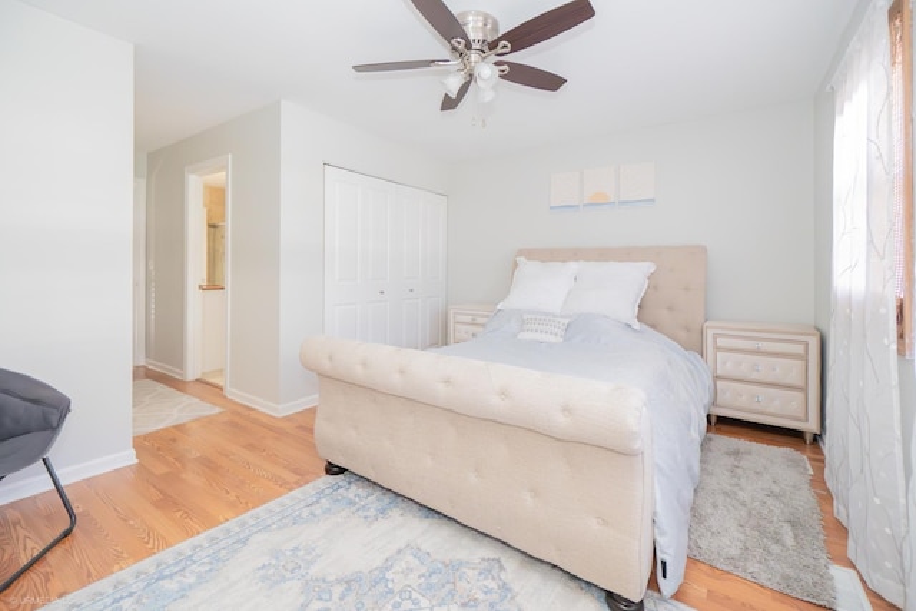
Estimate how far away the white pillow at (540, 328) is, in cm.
274.9
